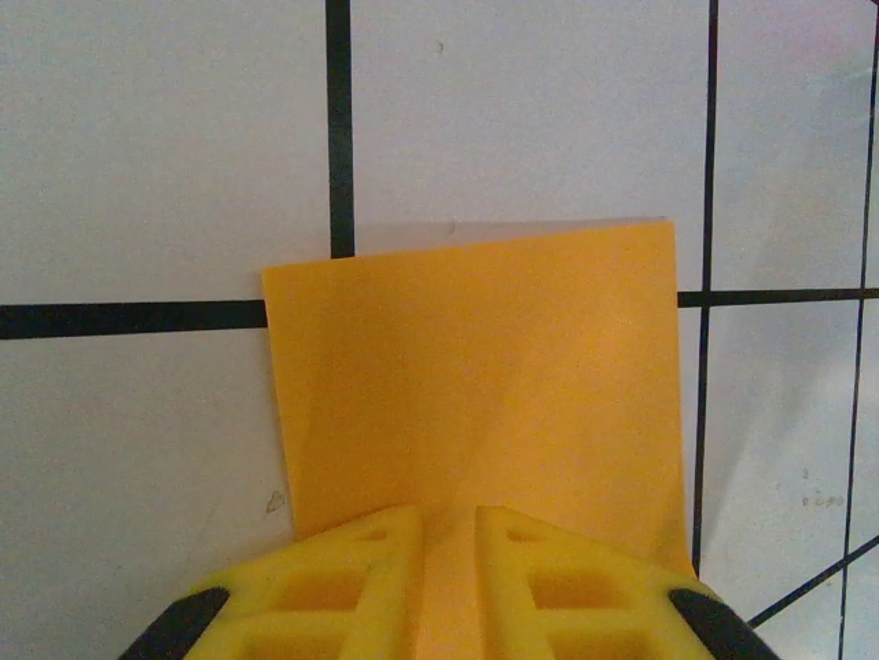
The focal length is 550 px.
Query: What three-part shift, in the hand's frame, reaches the creased orange-yellow sheet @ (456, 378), in cm?
Result: Right: 0.2 cm, then up: 2.2 cm, then forward: 1.5 cm.
